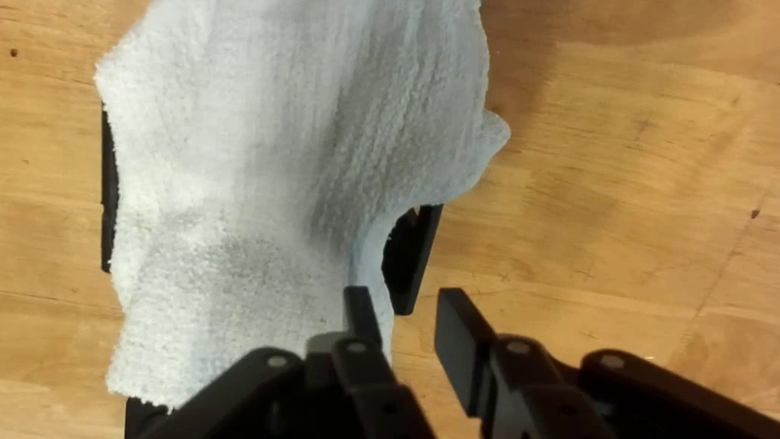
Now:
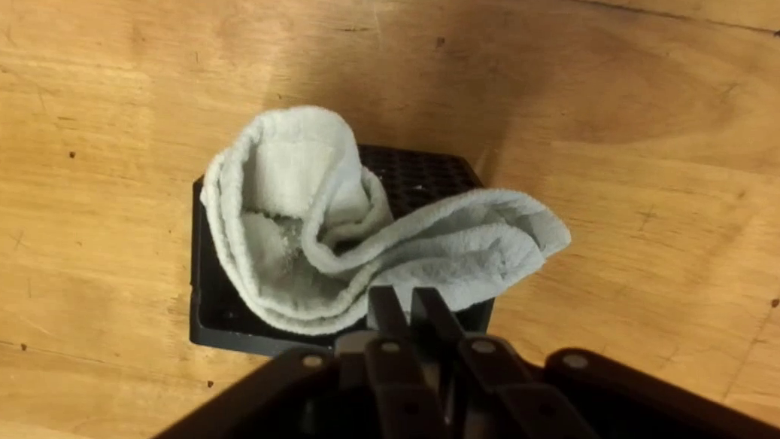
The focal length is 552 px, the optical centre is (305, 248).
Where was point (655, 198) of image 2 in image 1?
[653, 105]
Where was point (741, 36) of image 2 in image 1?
out of view
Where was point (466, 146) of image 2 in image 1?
hidden
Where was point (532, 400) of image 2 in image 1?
on the gripper
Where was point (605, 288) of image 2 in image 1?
[597, 203]
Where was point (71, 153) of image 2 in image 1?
[13, 51]
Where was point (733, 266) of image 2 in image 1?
[720, 177]
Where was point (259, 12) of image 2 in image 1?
out of view
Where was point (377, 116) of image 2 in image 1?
hidden
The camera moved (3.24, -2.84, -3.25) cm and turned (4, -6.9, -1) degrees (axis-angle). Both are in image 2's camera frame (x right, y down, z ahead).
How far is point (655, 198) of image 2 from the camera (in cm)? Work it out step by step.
In image 1: (653, 105)
Lens distortion: small
Corrected for the turn = (653, 105) rotated by (-4, 6.9, 1) degrees = (750, 142)
Parallax in x = 750 - 655 = 95 px
Pixels from centre = 750 - 305 = 445 px
Depth = (focal length * move right - pixels from centre * move ahead) / parallax = (552 * 3.24 - 445 * (-3.25)) / 95 = (1788.48 - (-1446.25)) / 95 = 3234.73 / 95 = 34.0 cm
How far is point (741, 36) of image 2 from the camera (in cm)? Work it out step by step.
In image 1: out of view, so can't triangulate
Estimated depth: about 30.4 cm
